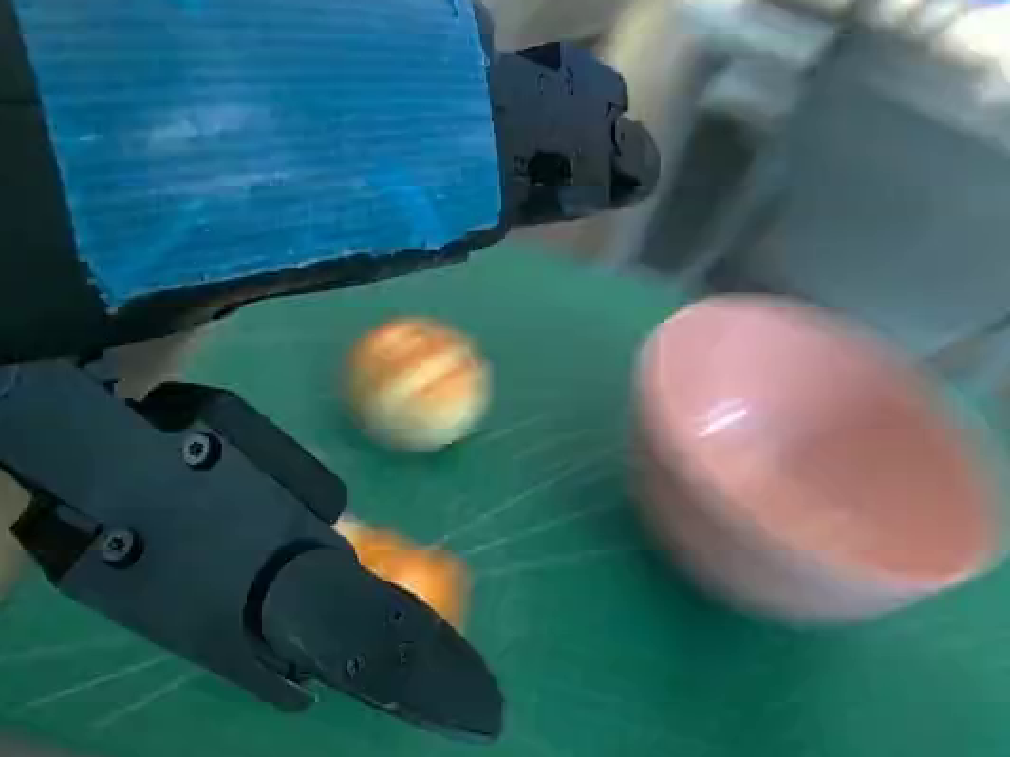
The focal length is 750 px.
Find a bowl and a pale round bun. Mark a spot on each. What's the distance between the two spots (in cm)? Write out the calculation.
Bowl: pixel (813, 486), depth ≈ 45.6 cm
Pale round bun: pixel (418, 376), depth ≈ 39.4 cm
Gap in the image plane ≈ 24.4 cm
Depth gap = 45.6 - 39.4 = 6.2 cm
Total distance = sqrt(gap in the image plane^2 + depth gap^2) = sqrt(24.4^2 + 6.2^2) = 25.2 cm
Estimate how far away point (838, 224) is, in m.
1.12
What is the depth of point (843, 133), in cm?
103.7
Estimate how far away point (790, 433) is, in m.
0.47
